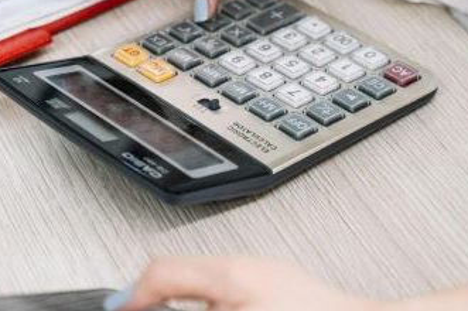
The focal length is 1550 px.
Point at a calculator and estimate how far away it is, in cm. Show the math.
Location: (224, 98)
Endpoints: (7, 94), (431, 77)
Span in pixels = √((431 − 7)² + (94 − 77)²) = 424 px
True span ≈ 20.6 cm
Depth = focal length × true span / span in pixels = 1550 × 20.6 / 424 = 75.3 cm
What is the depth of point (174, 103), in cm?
74.9
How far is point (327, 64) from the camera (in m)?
0.781
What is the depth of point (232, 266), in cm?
60.9
